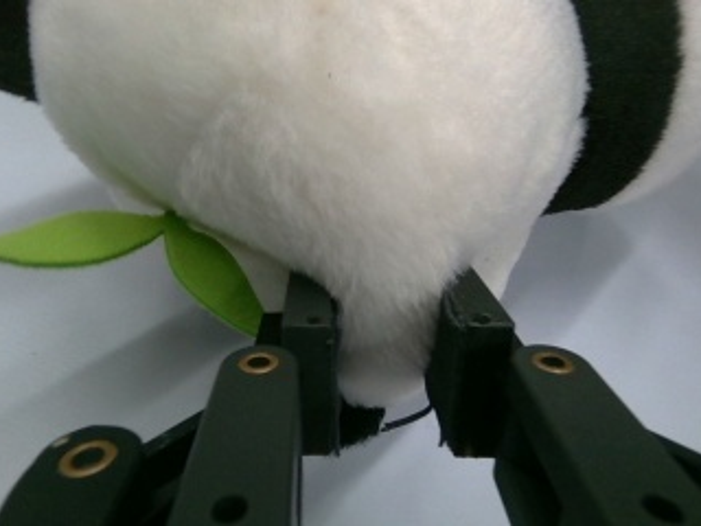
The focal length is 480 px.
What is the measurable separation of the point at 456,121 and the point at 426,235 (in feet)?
0.09

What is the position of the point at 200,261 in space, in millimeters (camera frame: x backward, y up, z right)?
(-101, 0, -32)

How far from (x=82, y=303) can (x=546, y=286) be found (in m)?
0.18

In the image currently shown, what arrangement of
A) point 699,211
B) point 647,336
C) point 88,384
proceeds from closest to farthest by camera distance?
point 88,384 < point 647,336 < point 699,211

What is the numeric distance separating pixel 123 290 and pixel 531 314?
154 millimetres

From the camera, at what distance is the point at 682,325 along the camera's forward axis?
0.23 meters

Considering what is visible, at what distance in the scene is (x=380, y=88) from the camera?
0.268 ft

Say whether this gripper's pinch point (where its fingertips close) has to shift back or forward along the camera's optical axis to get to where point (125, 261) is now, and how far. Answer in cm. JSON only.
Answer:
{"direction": "forward", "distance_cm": 3.5}

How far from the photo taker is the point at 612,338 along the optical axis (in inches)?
8.10

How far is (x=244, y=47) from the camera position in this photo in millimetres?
87

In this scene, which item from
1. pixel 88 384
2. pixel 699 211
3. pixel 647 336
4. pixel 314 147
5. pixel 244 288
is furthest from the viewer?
pixel 699 211

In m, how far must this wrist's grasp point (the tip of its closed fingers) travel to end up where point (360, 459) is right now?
0.06

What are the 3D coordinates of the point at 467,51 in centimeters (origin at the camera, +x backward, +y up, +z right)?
(-9.6, 4.2, 2.3)

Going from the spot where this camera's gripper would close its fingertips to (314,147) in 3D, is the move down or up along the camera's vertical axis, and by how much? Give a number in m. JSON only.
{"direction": "up", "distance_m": 0.027}

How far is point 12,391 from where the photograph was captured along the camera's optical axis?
4.74 inches

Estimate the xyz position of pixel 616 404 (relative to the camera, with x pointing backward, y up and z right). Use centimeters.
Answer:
(-6.1, -1.8, 3.4)

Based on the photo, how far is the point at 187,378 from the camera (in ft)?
0.45

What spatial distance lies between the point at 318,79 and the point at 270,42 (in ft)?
0.04

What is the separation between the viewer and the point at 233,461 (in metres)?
0.05

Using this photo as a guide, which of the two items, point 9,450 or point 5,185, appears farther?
point 5,185

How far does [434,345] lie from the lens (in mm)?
89

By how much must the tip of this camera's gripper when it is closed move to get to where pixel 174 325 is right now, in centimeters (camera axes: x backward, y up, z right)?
(-3.1, -1.2, -6.0)

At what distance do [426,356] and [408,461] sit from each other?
0.07 meters

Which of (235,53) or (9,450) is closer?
(235,53)

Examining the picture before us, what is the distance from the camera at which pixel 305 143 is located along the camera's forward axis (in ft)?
0.26

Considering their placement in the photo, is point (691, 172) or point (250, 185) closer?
point (250, 185)
